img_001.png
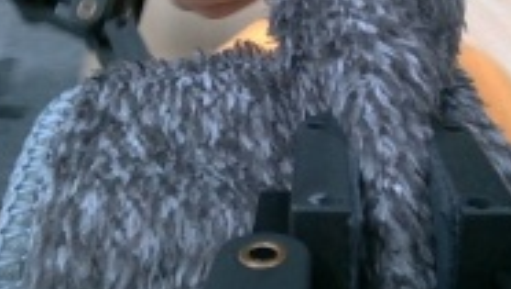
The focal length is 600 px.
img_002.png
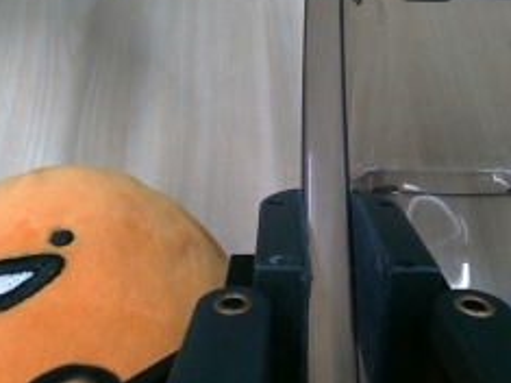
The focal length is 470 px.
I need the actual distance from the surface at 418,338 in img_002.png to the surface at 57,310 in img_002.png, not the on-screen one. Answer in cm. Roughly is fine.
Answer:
9
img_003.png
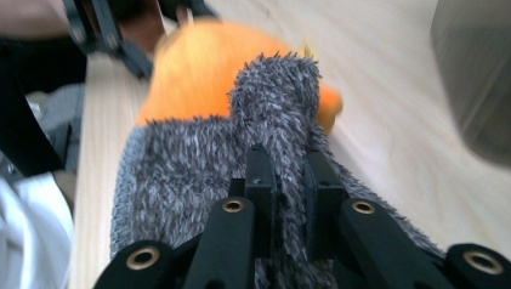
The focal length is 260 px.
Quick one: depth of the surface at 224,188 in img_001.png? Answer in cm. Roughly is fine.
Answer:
10
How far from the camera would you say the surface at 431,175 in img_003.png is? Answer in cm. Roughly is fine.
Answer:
18
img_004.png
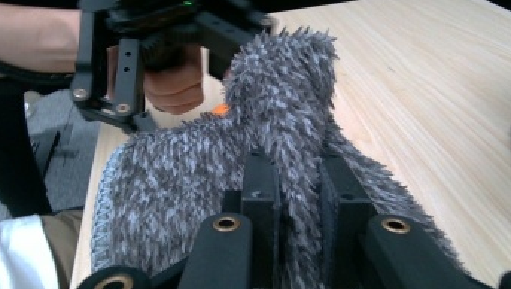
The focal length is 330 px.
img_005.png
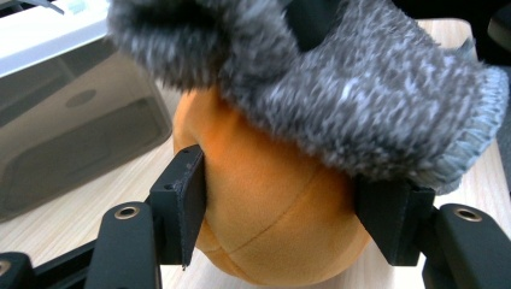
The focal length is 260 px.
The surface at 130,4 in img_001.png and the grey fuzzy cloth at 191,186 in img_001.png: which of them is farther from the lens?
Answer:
surface at 130,4 in img_001.png
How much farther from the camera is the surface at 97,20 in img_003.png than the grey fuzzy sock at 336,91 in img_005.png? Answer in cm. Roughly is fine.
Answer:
14
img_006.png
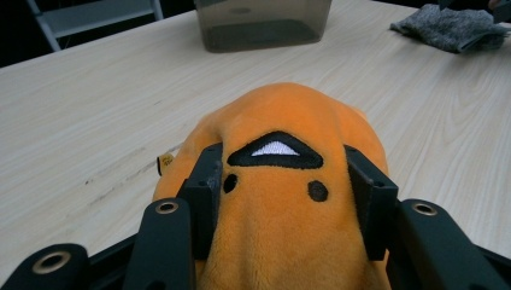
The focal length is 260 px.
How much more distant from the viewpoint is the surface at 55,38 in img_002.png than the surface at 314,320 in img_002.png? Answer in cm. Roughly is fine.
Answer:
23
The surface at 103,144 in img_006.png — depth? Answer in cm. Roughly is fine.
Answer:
26
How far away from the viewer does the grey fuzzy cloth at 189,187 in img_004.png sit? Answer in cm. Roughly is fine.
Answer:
9
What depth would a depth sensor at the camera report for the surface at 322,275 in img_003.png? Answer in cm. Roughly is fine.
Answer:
8
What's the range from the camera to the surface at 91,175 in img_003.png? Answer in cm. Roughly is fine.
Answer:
23
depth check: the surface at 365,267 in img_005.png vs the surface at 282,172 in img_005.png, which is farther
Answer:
surface at 365,267 in img_005.png
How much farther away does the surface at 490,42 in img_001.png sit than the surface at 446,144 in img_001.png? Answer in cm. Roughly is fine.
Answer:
21
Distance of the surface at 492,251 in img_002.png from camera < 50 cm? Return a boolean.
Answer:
True
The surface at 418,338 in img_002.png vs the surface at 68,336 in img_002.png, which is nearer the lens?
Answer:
surface at 418,338 in img_002.png
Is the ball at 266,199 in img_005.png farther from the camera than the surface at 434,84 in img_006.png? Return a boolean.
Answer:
False
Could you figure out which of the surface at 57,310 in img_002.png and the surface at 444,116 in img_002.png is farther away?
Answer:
surface at 444,116 in img_002.png
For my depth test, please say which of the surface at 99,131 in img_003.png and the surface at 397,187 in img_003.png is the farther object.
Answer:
surface at 99,131 in img_003.png
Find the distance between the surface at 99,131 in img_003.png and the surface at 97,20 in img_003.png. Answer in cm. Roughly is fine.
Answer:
11
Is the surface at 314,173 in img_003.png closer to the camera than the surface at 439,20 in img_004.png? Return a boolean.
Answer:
True
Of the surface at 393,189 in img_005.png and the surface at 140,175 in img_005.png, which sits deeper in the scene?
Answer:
surface at 140,175 in img_005.png
